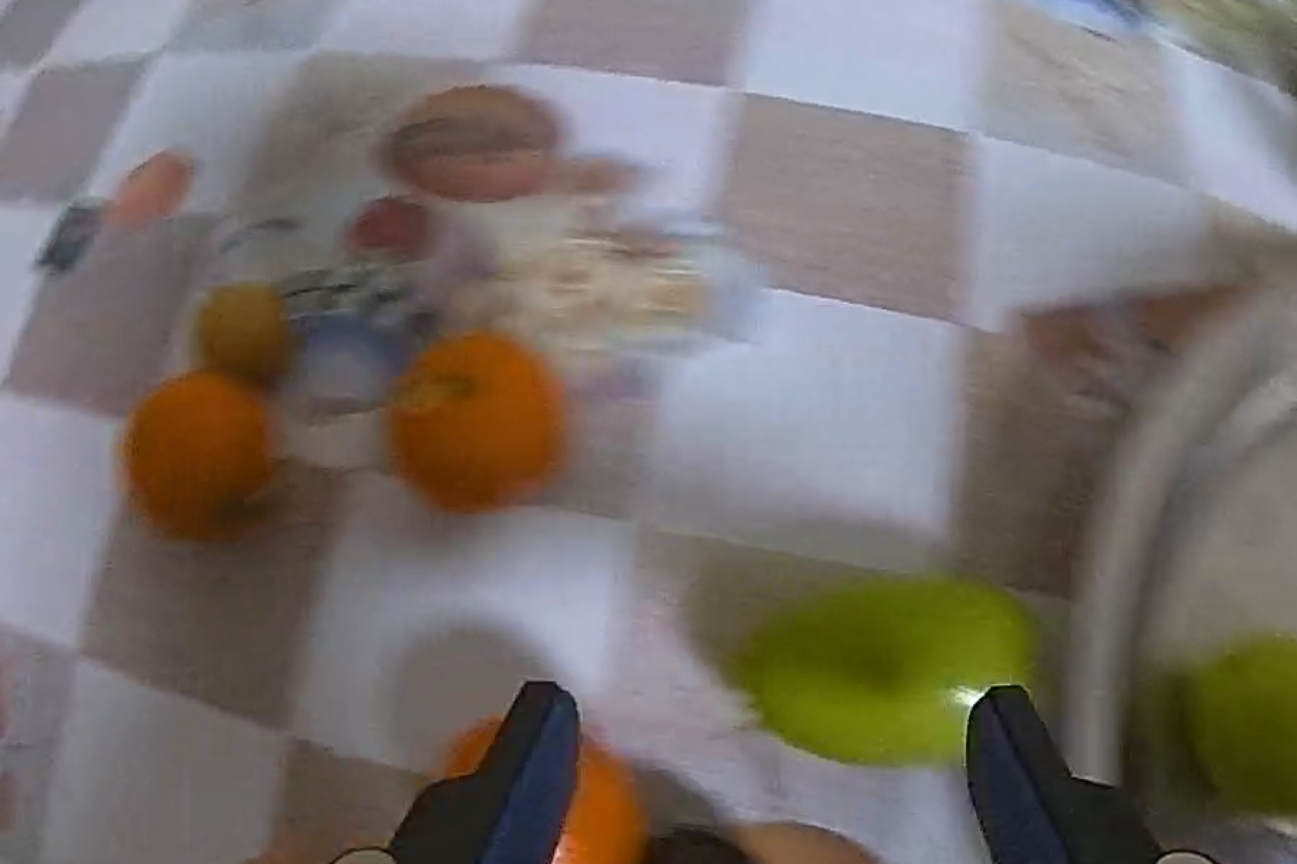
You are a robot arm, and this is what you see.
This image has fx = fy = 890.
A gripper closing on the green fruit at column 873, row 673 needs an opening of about 3.4 centimeters.
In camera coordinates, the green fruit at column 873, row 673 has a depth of 15.1 centimeters.
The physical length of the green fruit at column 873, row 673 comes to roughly 5.6 centimeters.
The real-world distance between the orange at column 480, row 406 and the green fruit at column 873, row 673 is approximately 8.9 centimeters.
